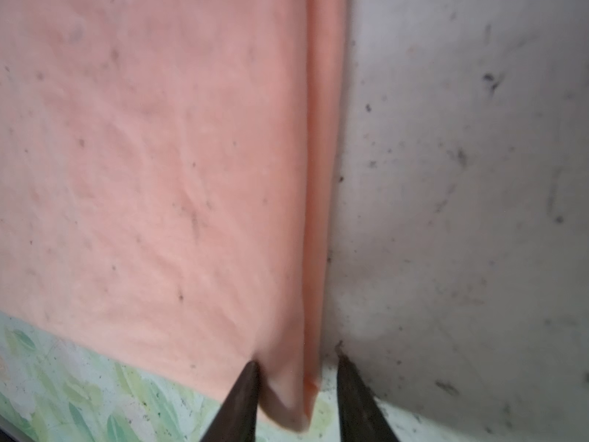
> The T-shirt near (142, 171) or the spot at pixel (27, 184), which one's closer?
the T-shirt near (142, 171)
> Can you tell how far the spot at pixel (549, 183) is from the camera? Roughly is fine. Write numbers in words.
six centimetres
> If I'm looking through this camera, how far away is the spot at pixel (121, 249)? Roughly is fine. Write numbers in words.
eleven centimetres
